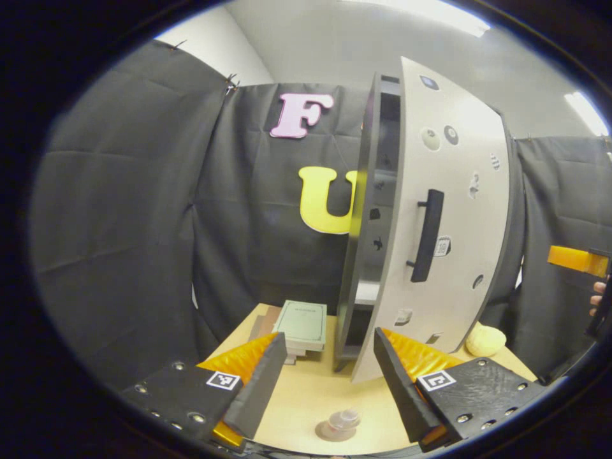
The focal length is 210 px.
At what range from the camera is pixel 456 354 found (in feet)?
1.666

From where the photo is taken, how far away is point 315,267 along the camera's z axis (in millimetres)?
929

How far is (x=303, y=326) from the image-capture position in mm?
647

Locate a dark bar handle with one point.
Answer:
(427, 236)

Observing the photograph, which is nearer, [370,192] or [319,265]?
[370,192]

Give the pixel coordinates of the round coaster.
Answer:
(331,431)

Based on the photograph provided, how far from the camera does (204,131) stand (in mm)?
865

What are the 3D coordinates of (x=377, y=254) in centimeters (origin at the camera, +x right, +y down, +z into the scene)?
(26.2, 10.7, 71.5)

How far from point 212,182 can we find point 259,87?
703 mm

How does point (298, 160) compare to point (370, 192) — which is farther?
point (298, 160)

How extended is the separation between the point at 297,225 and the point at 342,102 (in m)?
0.775

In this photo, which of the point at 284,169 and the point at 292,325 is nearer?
the point at 292,325

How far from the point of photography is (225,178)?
92.2 cm

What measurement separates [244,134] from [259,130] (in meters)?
0.081

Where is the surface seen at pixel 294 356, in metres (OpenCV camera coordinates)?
(-0.052, 0.482, 0.559)

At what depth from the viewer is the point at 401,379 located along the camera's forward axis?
2.60 inches

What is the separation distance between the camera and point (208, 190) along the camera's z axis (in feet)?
3.038

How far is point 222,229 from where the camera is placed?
941 millimetres

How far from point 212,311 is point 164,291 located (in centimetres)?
34.7
